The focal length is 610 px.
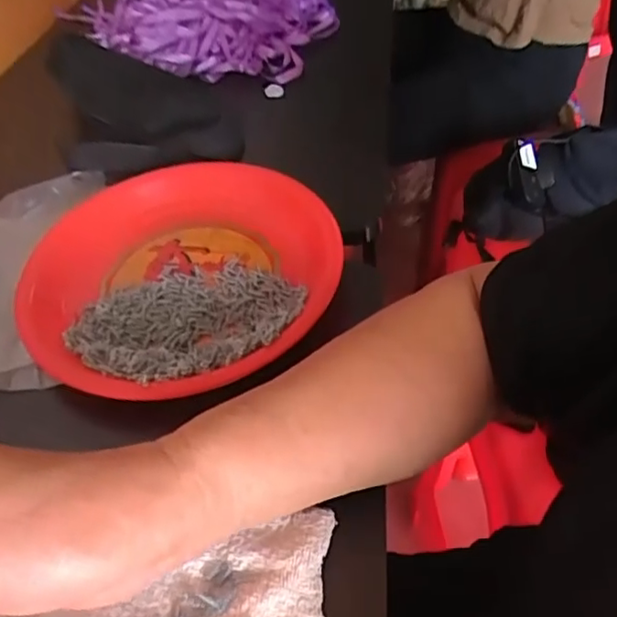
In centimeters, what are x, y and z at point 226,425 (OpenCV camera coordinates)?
(-3.4, 4.9, 25.4)

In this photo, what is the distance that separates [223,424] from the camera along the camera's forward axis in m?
0.254

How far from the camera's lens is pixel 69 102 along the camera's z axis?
61.9cm

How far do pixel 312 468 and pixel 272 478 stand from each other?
0.075 ft

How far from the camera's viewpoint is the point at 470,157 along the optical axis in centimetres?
120.4

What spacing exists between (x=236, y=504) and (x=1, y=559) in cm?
8.6

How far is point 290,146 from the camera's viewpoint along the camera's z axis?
105.8cm

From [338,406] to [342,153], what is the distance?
0.853 metres

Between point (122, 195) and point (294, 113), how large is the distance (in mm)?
489

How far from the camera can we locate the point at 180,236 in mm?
499

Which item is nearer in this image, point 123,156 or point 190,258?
point 190,258

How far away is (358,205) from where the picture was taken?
1273mm

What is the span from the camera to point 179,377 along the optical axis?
384 millimetres

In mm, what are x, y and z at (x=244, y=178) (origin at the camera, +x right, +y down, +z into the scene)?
(-52, -106, 508)

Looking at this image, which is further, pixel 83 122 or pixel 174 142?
pixel 83 122

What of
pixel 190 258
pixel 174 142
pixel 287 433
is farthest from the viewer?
pixel 174 142

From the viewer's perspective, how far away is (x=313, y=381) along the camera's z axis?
296 millimetres

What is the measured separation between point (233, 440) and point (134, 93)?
1.383 feet

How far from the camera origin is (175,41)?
2.353 ft

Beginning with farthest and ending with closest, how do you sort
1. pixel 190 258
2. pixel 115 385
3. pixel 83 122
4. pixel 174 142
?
pixel 83 122
pixel 174 142
pixel 190 258
pixel 115 385

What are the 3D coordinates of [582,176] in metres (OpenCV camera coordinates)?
(0.409, -0.197, 0.897)

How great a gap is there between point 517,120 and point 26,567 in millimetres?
1208

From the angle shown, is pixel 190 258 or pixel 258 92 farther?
pixel 258 92
